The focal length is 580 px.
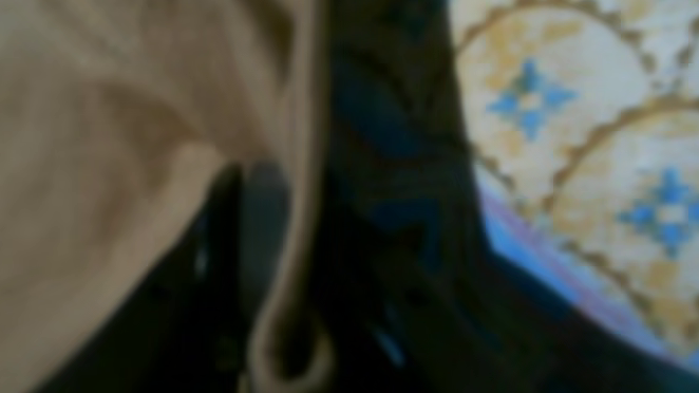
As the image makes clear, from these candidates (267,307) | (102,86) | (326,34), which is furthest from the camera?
(102,86)

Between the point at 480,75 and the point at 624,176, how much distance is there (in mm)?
30

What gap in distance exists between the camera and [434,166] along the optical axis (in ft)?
0.38

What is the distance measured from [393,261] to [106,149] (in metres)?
0.09

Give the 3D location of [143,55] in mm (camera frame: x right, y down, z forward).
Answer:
(-48, -32, 131)

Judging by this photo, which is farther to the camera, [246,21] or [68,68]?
[68,68]

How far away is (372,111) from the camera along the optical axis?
11.9 centimetres

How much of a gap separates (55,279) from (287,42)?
0.294ft

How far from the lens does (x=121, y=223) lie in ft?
0.45

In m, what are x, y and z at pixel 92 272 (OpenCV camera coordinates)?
(-0.066, 0.019, 0.140)

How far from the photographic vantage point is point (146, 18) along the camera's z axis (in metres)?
0.13

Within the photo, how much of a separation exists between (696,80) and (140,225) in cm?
11.1

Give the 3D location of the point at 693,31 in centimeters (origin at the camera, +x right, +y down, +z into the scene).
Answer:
(5.2, -2.5, 9.8)

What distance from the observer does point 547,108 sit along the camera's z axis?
106 millimetres

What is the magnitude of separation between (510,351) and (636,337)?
20 mm

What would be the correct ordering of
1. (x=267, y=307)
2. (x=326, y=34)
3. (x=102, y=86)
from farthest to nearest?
1. (x=102, y=86)
2. (x=326, y=34)
3. (x=267, y=307)

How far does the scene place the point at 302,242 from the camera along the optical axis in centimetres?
9.6

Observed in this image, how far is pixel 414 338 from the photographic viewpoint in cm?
7.4

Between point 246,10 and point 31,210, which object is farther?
point 31,210

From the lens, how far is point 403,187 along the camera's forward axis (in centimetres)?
11.7

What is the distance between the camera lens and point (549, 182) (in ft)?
0.35

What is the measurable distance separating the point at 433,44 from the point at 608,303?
56 mm
